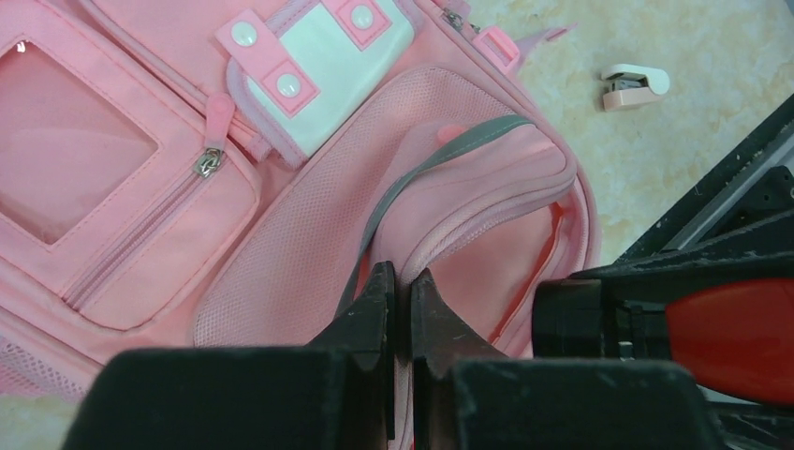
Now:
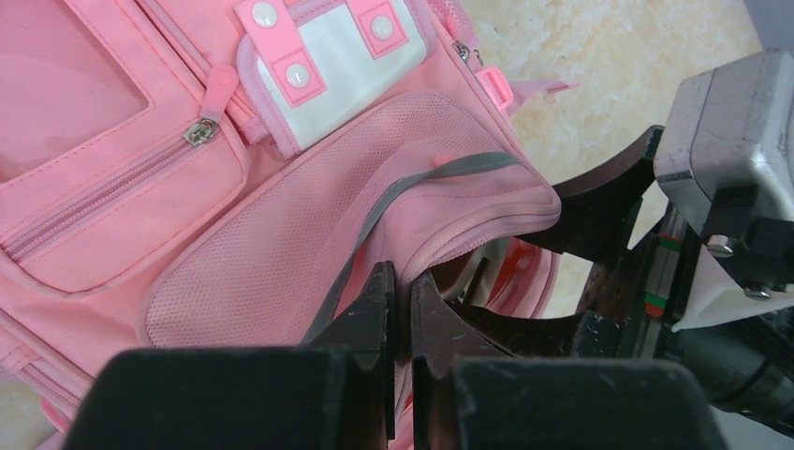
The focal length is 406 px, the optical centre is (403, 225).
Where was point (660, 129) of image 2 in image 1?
moved
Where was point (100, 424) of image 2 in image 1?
on the gripper
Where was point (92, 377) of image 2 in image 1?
on the gripper
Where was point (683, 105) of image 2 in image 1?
moved
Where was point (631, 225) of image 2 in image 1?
moved
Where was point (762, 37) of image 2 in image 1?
out of view
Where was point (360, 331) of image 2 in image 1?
on the gripper
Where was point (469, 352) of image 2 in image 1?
on the gripper
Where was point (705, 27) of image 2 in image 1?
out of view
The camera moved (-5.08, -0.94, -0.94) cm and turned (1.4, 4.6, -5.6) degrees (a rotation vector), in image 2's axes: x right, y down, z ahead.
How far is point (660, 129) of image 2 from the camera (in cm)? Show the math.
Same point in image 1: it moved, so can't triangulate
Depth by eye: about 16.5 cm
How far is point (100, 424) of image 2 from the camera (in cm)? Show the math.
Same point in image 1: it moves with the camera, so can't triangulate
Depth by eye: about 3.1 cm
